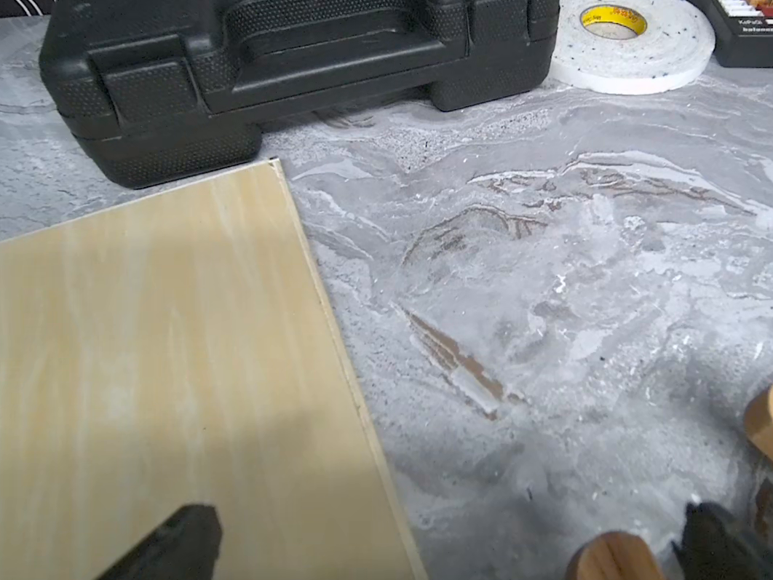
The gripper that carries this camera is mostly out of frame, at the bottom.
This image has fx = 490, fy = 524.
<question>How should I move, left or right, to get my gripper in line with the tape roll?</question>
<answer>right</answer>
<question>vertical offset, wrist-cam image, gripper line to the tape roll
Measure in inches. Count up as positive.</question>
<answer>2.6</answer>
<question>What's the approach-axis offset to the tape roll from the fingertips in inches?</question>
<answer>11.2</answer>
